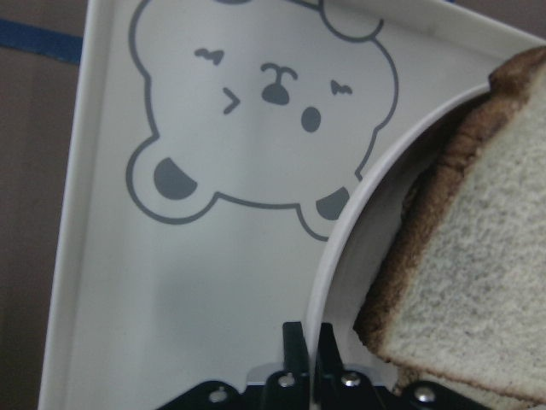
Of the two, point (393, 90) and point (43, 282), the farther is point (393, 90).
Relative to the camera, point (242, 277) sits at a depth of 17.0 centimeters.
Of point (58, 82) and point (362, 37), the camera is farther from point (362, 37).
